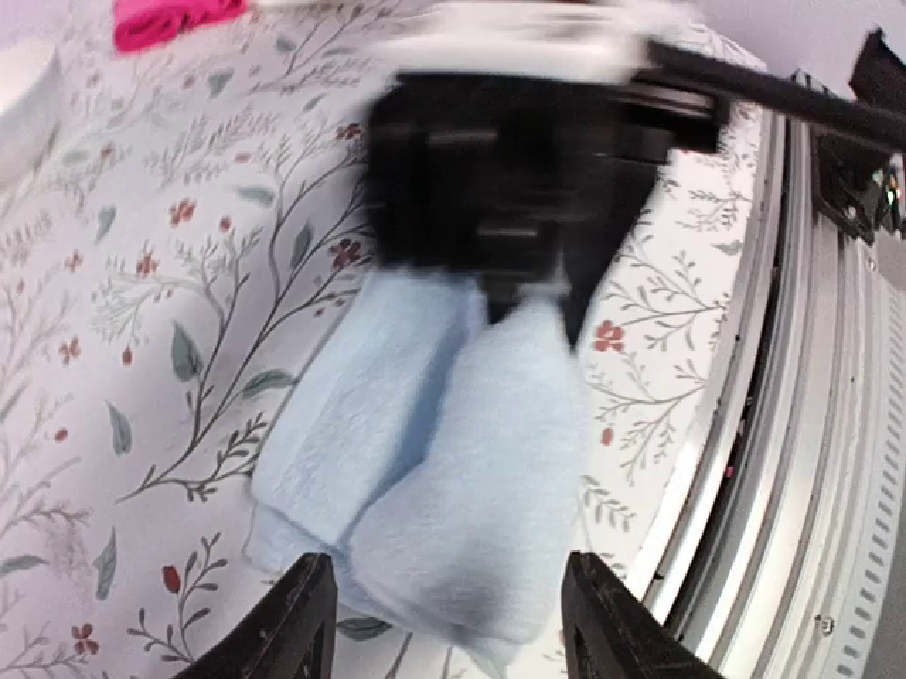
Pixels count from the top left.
- fingertip line-up move for the towel seen at [146, 21] (millimeters): left: 238, up: 190
- the towel seen at [146, 21] offset from fingertips along pointing direction (millimeters): 287
